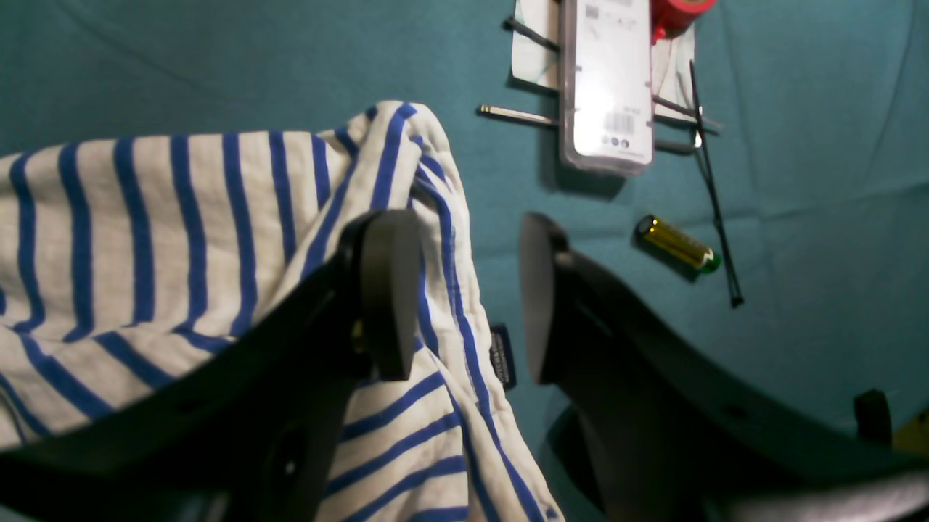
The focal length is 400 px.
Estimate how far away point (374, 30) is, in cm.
19.6
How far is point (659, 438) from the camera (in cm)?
6.1
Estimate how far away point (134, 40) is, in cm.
16.7
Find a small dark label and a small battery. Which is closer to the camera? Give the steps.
Small dark label: pixel (501, 350), depth: about 19.5 cm
Small battery: pixel (653, 229), depth: about 21.8 cm
Depths: 19.5 < 21.8
Closer: small dark label
